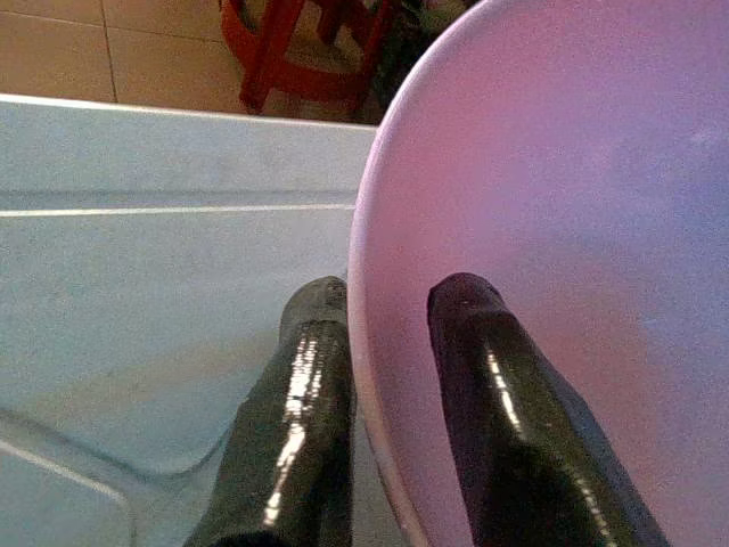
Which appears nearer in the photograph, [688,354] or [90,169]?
[90,169]

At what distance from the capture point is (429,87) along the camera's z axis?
0.088 m

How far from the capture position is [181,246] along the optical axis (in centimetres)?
10.9

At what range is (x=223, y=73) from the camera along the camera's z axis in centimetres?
103.3

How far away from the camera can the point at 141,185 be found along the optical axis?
11.0 centimetres

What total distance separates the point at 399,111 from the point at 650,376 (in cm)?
10.7

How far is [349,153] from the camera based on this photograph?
0.427 ft

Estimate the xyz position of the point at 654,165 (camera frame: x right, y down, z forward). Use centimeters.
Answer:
(8.0, -2.7, 12.7)

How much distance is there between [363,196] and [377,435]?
0.137ft

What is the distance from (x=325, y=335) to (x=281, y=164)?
0.225 ft

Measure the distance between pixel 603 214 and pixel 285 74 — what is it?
94.2 cm

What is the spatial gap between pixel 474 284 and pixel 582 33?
0.065m

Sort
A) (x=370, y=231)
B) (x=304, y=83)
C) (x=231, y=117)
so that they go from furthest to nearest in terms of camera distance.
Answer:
(x=304, y=83) → (x=231, y=117) → (x=370, y=231)

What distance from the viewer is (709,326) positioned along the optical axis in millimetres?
133

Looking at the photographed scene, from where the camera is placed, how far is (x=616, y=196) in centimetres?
12.9

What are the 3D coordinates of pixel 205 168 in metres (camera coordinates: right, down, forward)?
(-0.041, -0.025, 0.118)

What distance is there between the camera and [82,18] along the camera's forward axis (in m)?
0.942

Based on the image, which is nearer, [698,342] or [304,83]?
[698,342]

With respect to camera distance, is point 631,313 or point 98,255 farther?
point 631,313

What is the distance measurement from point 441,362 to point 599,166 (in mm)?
80

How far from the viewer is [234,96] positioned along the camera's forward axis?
101.4cm

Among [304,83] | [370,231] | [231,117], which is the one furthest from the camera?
[304,83]

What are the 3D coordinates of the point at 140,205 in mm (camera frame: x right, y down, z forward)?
(-53, -14, 108)
